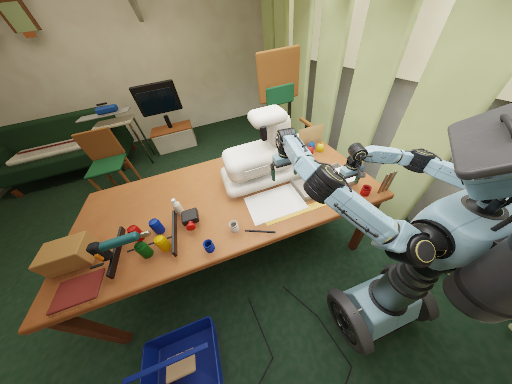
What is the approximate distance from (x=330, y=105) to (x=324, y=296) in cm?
193.6

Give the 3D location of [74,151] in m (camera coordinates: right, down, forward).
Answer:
(-2.861, -0.638, 2.839)

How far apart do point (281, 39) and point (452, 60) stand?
7.451 feet

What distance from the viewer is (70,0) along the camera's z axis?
252.5 centimetres

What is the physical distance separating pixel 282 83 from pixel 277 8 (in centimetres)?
138.7

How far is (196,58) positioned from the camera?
132.66 inches

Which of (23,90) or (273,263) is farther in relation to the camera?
(23,90)

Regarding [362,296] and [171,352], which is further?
[171,352]

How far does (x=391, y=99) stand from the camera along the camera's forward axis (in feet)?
5.354

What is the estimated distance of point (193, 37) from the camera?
3.174 m

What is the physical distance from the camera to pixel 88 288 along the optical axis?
2.977ft

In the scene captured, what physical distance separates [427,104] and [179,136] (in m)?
3.269

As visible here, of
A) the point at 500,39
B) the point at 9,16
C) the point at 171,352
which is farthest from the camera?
the point at 9,16

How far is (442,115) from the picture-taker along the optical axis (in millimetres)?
1124

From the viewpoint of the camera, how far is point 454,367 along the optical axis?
3.557ft

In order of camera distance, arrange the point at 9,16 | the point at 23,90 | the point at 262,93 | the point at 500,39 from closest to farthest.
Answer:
the point at 500,39 → the point at 262,93 → the point at 9,16 → the point at 23,90

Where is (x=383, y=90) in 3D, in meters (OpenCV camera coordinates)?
(1.008, -0.803, 1.424)

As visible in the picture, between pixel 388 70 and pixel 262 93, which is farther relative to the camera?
pixel 262 93

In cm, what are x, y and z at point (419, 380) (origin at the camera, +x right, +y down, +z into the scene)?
(96.5, 111.2, 106.3)

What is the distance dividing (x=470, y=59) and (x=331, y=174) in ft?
3.912

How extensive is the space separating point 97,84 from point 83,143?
1612 millimetres

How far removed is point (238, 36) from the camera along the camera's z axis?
336.4 centimetres

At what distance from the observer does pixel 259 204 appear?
1.200m
